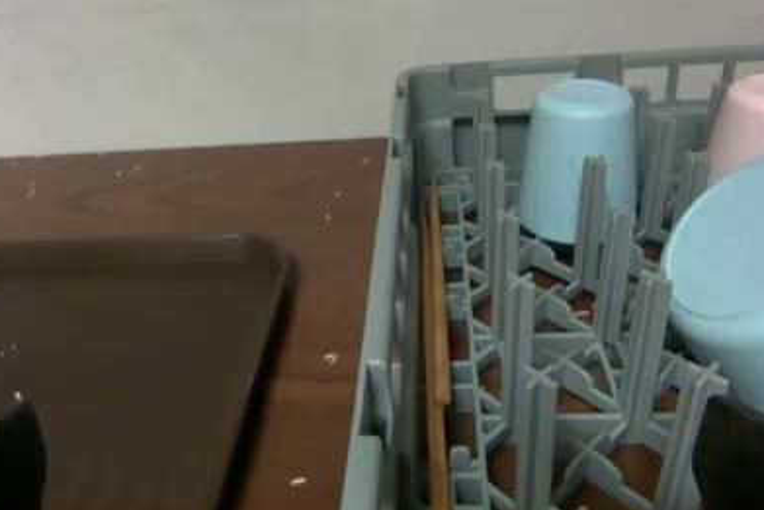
[INFO] the grey rack at pixel <606, 362> left-right offset: Right 11.4 centimeters
[INFO] the large brown serving tray at pixel <108, 329> left/right of gripper: Left
[INFO] the light-blue cup at pixel <585, 108> left-right relation to gripper: Right
